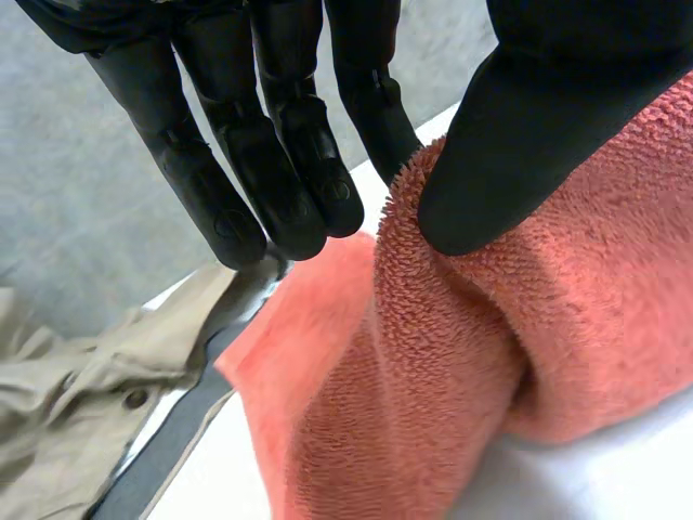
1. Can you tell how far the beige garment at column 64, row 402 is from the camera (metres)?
Roughly 0.333 metres from the viewpoint.
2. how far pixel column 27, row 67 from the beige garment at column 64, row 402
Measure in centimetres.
Close to 40.6 centimetres.
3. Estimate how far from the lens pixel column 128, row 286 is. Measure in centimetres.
Close to 60.4 centimetres.
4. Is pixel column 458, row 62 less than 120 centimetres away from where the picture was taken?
Yep.
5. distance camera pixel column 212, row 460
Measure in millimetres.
252 millimetres from the camera.
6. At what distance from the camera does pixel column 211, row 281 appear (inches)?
Pixel column 211, row 281 sits about 14.3 inches away.
